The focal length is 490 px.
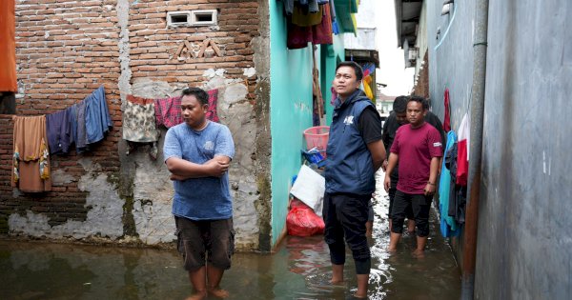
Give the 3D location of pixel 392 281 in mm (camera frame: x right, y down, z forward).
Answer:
(1042, 1289, 4773)

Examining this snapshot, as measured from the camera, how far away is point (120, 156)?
624 cm

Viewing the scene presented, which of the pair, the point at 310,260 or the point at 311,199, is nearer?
the point at 310,260

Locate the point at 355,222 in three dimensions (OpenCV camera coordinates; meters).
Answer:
(0.57, 0.59, 3.99)

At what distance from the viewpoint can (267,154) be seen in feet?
19.1

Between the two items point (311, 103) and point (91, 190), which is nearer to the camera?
point (91, 190)

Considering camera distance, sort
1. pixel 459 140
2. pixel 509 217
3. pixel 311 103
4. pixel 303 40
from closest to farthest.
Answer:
pixel 509 217, pixel 459 140, pixel 303 40, pixel 311 103

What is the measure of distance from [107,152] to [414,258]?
402 cm

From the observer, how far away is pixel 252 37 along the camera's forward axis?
18.9 ft

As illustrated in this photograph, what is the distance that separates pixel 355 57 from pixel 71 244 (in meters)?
13.6

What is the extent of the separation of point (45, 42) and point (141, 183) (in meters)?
2.24

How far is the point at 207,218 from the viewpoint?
4.00 meters

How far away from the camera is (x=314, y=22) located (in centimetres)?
681

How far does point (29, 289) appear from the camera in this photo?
4680 millimetres

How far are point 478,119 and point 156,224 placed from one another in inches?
164

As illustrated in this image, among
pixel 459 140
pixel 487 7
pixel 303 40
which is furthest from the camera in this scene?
pixel 303 40

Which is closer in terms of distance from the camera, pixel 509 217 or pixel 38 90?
pixel 509 217

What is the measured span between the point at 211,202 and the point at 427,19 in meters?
9.73

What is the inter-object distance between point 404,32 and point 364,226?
17103 millimetres

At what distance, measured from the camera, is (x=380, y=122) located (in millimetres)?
4016

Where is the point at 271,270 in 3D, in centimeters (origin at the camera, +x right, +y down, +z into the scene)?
(-16, 130, 525)

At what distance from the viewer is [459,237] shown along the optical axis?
5.30m

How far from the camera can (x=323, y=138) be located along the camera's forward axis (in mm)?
9156
